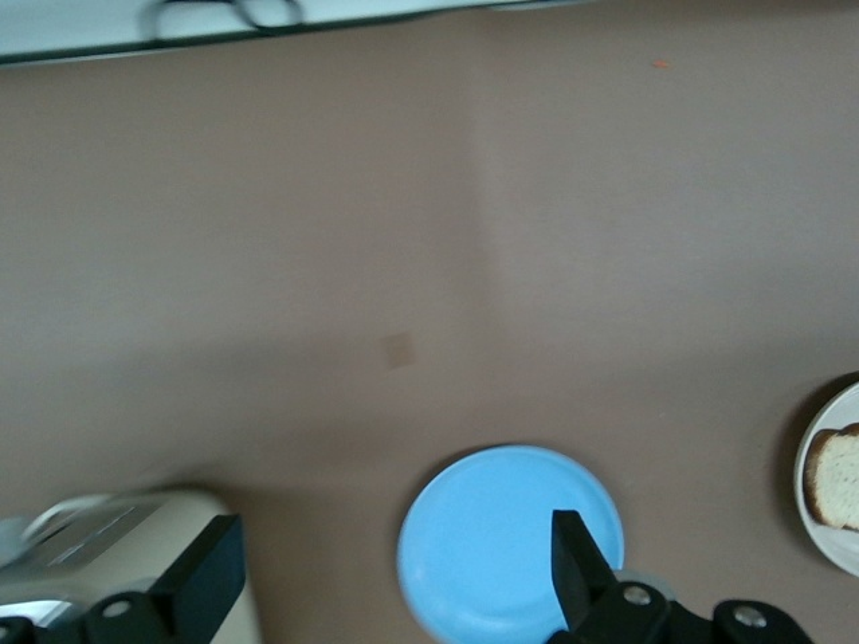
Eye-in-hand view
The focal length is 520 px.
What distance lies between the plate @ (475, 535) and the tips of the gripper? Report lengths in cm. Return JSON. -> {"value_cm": 34.3}
